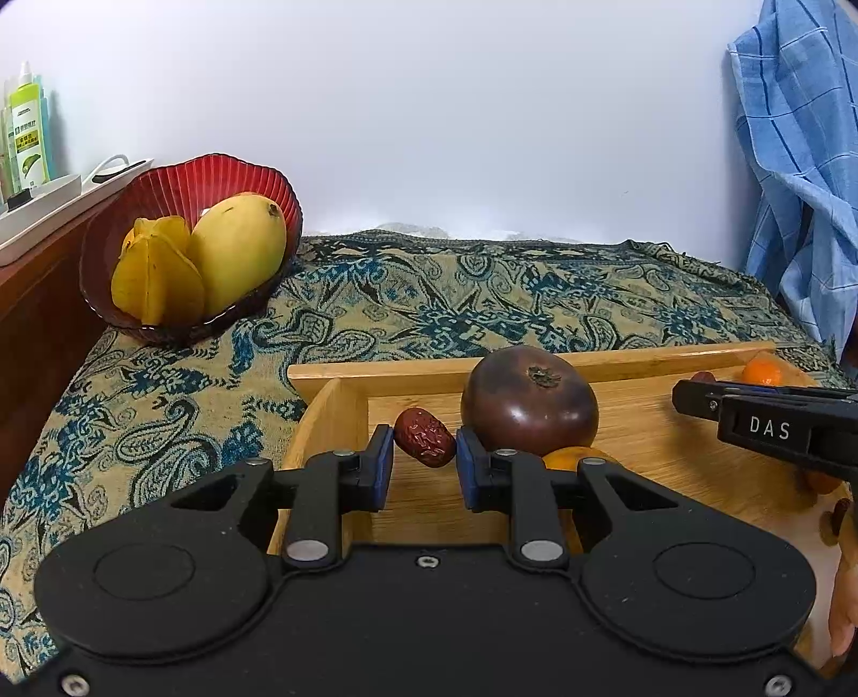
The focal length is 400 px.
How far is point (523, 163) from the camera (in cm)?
49.9
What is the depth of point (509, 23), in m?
0.38
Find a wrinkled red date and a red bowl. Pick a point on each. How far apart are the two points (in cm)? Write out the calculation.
Wrinkled red date: at (418, 431), depth: about 15.3 cm
Red bowl: at (183, 190), depth: about 35.0 cm
Gap across the image: about 32.4 cm
Depth gap = 35.0 - 15.3 = 19.7 cm
Total distance = sqrt(gap across the image^2 + depth gap^2) = sqrt(32.4^2 + 19.7^2) = 37.9 cm
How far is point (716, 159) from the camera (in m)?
0.50
